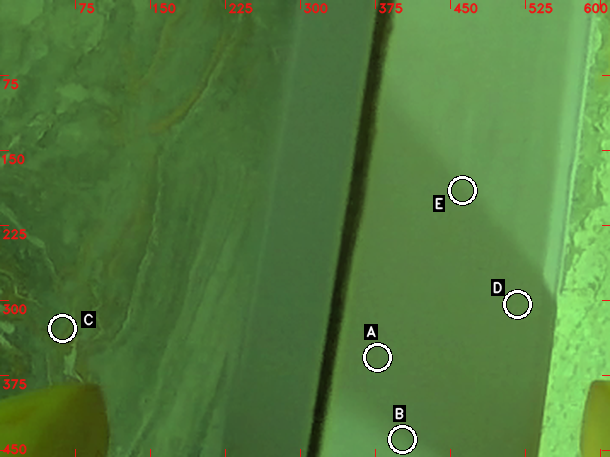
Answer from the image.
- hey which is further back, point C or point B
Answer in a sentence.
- Of point C and point B, the one with the larger depth is point C.
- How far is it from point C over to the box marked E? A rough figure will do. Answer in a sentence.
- The Euclidean distance from point C to the box marked E measures 0.17m.
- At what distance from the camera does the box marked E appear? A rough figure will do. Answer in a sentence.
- Measured from the camera, the box marked E is 0.08m away.
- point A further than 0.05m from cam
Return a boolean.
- True
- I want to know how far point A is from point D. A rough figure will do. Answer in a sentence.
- The direct distance between point A and point D works out to 0.02m.
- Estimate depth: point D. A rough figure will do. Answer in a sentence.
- The z-distance from the camera to point D is 0.09m.
